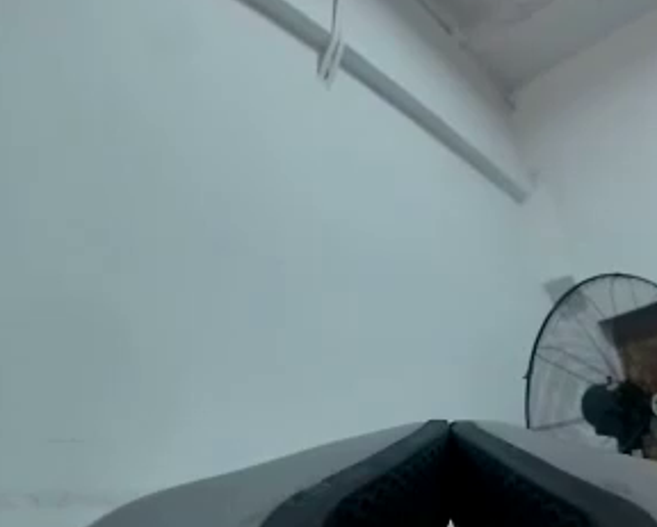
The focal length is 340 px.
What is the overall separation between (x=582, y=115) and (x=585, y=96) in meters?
0.140

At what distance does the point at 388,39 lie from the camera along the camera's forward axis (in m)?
1.193

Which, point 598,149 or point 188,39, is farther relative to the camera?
point 598,149

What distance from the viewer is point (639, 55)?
4.127ft

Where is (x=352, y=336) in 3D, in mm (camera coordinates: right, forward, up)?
(44, 682, -145)

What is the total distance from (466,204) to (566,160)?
0.974 meters

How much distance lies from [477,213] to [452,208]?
7.56 inches

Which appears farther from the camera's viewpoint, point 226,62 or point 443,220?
point 443,220

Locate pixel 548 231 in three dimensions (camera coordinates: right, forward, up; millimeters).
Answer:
(1135, 1541, 169)

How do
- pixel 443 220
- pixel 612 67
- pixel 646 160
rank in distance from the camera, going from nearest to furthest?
pixel 443 220 < pixel 646 160 < pixel 612 67

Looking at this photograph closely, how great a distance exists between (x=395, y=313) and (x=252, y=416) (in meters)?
0.391

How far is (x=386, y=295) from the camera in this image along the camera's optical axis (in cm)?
78.2

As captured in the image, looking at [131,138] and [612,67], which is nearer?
[131,138]

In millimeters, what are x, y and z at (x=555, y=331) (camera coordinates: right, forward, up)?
(555, 724, -181)

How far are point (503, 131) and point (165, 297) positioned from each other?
6.077ft

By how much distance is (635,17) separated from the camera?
127.4 cm

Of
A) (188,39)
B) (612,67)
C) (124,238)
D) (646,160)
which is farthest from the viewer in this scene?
(612,67)

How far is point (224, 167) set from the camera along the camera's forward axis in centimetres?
65.5

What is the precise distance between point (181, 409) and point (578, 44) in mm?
2635

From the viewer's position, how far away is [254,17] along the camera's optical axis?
85.9cm

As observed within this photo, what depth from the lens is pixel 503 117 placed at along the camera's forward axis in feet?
5.942

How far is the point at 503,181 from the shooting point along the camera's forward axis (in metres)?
1.482

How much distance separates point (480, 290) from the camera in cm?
103.0
